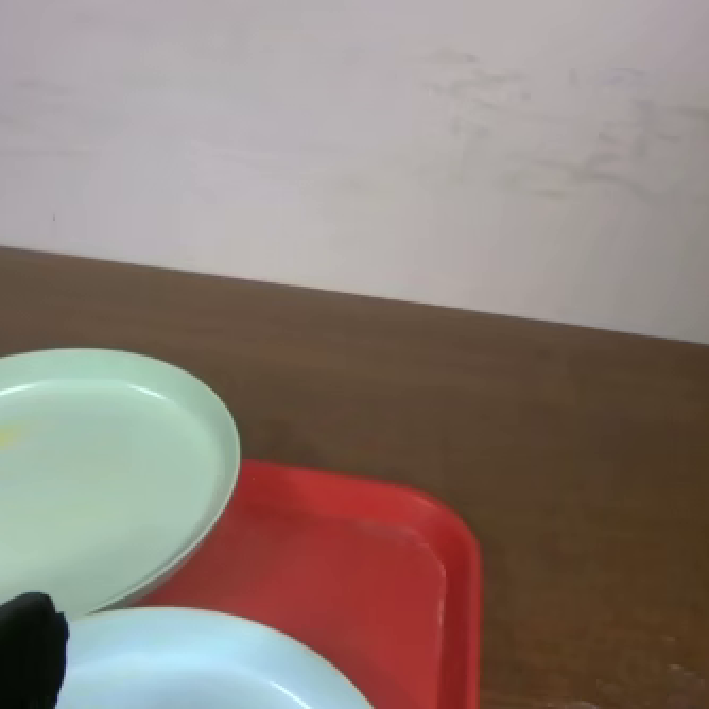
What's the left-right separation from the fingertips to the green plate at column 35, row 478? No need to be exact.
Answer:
18 centimeters to the left.
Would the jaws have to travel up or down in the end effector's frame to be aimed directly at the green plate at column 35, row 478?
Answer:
Down.
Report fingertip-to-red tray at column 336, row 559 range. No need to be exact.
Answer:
25 centimeters.
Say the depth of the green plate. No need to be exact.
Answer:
35 centimeters.
